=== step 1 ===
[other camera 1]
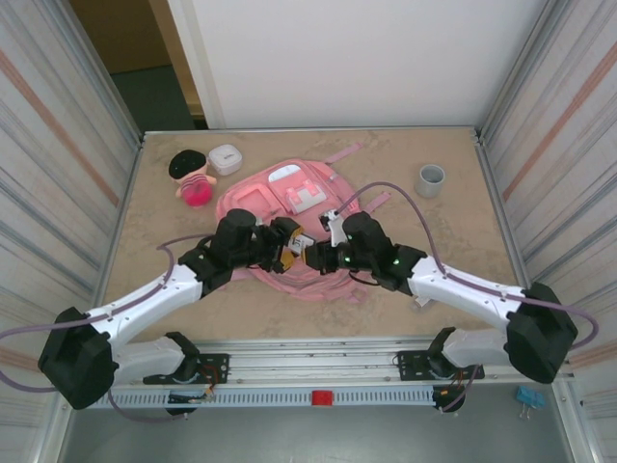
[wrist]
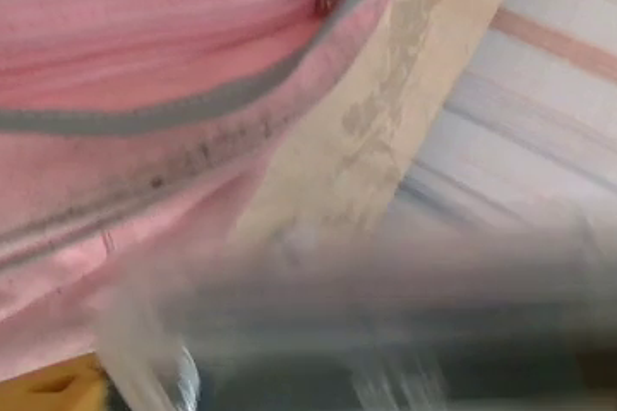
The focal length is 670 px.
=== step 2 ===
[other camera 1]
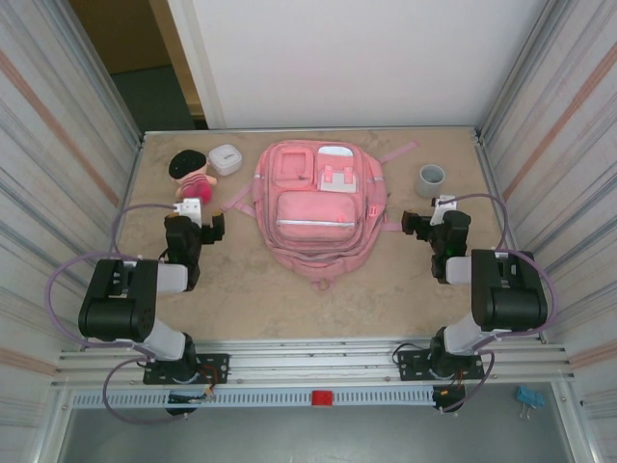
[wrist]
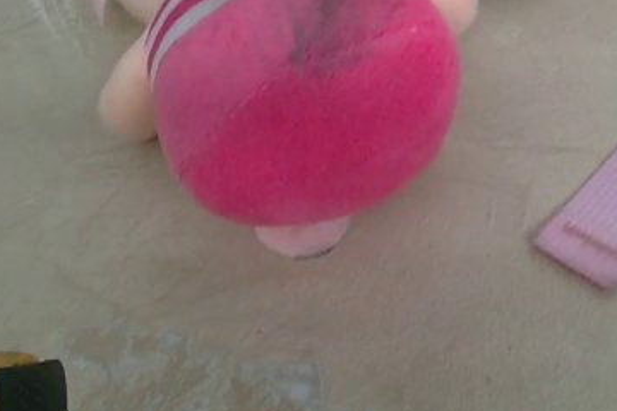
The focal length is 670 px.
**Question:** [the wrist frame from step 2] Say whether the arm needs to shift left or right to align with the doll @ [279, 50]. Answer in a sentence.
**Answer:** To grasp the doll @ [279, 50], the jaws have to slide left.

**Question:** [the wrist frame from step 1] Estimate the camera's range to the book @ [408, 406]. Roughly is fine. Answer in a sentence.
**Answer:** Along the camera's viewing axis, the book @ [408, 406] is 7 cm out.

